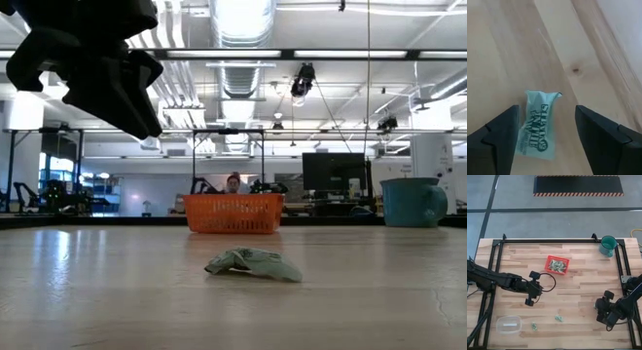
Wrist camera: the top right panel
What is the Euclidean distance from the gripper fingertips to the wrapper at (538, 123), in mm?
around 13 millimetres
